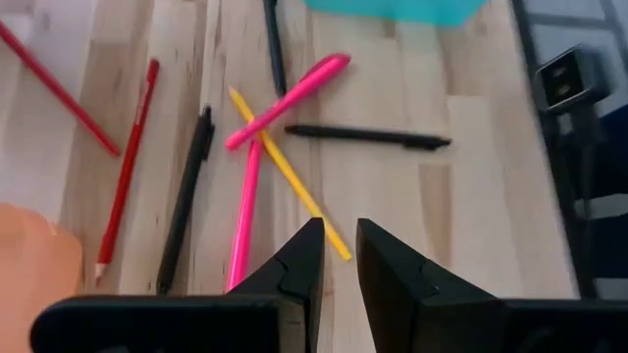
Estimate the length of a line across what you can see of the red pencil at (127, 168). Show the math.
True size ≈ 17.3 cm
Endpoints: (97, 284), (156, 60)
Apparent size = √((156 − 97)² + (284 − 60)²) = 232 px
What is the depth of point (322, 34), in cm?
29.2
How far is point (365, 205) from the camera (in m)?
0.26
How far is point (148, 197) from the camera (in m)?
0.23
